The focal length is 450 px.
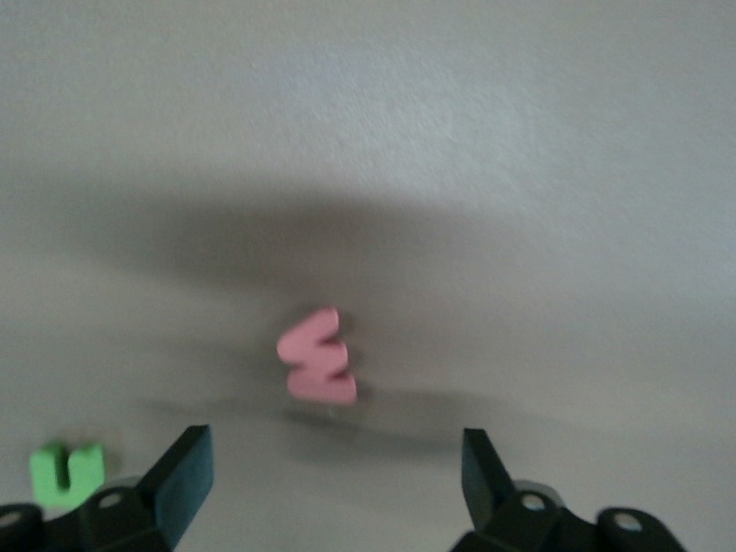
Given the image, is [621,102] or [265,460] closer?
[621,102]

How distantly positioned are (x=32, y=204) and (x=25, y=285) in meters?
0.031

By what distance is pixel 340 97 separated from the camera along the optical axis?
0.495 feet

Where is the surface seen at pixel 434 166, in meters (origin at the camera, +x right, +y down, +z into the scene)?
(0.022, -0.039, 0.156)

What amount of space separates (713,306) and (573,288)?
56 mm

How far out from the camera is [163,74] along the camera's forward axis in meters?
0.148

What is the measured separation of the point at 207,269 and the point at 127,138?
5.2 cm

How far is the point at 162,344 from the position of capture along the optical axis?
0.550ft

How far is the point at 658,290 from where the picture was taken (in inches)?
6.57

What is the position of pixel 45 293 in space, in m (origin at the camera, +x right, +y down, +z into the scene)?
(-0.120, 0.006, 0.163)

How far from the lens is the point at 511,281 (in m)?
0.165

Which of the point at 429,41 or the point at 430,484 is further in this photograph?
the point at 430,484

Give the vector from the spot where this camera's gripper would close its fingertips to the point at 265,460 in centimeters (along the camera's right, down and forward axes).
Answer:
(-3.2, 1.4, 1.5)

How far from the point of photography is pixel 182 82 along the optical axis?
0.149m

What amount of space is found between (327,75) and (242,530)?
182 millimetres

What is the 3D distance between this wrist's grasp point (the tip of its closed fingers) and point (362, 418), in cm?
1.5

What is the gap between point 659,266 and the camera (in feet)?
0.541

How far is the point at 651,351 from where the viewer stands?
0.172 metres

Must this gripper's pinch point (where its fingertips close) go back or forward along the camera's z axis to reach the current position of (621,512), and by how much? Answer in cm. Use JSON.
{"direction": "back", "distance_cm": 6.5}

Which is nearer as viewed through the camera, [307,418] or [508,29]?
[508,29]

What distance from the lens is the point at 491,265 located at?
6.44 inches

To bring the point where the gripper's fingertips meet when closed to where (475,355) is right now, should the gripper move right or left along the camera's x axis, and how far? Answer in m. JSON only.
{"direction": "right", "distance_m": 0.051}

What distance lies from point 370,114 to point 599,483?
17.3cm

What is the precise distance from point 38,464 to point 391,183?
0.560 feet

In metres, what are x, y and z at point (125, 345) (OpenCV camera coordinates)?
(-0.093, 0.026, 0.168)
